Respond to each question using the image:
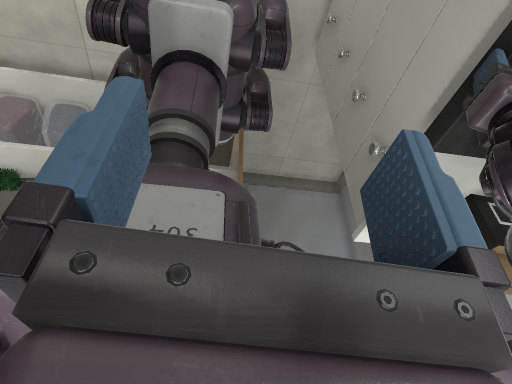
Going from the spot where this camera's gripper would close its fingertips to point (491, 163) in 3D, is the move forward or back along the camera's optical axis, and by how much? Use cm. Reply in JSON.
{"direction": "forward", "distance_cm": 15.4}

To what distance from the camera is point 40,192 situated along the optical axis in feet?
0.241

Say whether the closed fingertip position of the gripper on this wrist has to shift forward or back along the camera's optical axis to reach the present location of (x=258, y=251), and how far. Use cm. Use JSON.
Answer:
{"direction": "back", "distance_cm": 6.1}

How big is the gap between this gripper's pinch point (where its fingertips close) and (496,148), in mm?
262

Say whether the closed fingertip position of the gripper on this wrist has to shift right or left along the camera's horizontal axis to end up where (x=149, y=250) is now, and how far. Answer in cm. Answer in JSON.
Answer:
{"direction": "left", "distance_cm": 2.6}

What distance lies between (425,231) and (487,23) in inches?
20.84

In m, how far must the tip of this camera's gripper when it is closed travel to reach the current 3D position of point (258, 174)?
1.879

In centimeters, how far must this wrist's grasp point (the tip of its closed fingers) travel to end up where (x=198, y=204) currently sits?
31.0

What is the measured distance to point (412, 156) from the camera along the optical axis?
4.38 inches

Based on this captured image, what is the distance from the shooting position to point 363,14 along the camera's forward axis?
0.886 metres

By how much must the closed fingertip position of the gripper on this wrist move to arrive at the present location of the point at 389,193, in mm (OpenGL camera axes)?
(46, -20, 9)

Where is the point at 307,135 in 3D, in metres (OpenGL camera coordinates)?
(0.285, 0.312, -1.768)

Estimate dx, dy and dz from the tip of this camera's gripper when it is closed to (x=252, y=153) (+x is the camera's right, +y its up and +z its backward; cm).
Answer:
(-2.5, 20.5, -174.2)

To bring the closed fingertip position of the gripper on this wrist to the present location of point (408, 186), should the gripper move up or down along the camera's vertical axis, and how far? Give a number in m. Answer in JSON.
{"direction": "down", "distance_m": 0.018}

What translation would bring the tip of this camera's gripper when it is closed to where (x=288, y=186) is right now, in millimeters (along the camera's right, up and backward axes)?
(197, 14, -1860)

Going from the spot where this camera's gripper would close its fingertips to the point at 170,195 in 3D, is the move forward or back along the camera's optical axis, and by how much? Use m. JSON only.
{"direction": "forward", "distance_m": 0.302}

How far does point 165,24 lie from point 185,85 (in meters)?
0.148

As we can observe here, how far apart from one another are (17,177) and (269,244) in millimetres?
1187

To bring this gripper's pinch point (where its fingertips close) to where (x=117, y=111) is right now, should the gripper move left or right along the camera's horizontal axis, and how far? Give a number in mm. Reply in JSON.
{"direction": "left", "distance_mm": 47}

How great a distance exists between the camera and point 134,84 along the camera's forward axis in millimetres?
107
